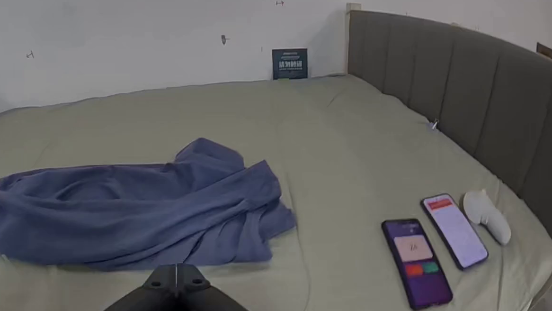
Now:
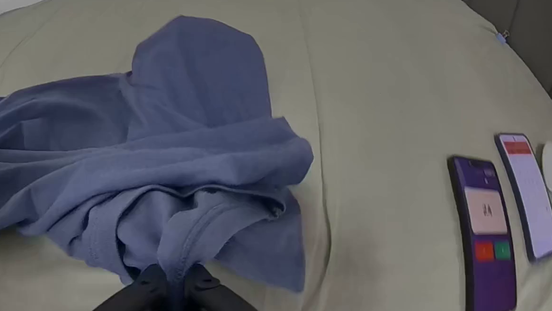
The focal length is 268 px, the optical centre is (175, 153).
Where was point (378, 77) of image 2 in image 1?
[331, 179]
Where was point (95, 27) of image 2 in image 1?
[120, 143]
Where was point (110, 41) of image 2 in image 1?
[138, 157]
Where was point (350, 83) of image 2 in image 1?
[312, 186]
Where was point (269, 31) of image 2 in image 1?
[256, 154]
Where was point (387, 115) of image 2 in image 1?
[337, 203]
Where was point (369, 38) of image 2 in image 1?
[326, 152]
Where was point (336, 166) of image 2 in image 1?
[307, 237]
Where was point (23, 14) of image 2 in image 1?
[38, 115]
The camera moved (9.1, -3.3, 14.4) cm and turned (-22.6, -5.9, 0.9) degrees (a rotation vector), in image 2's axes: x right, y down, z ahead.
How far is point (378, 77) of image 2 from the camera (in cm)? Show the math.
In image 1: (331, 179)
Lens distortion: too large to triangulate
Depth ≈ 26.0 cm
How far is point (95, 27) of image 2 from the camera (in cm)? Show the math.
In image 1: (120, 143)
Lens distortion: too large to triangulate
Depth ≈ 51.2 cm
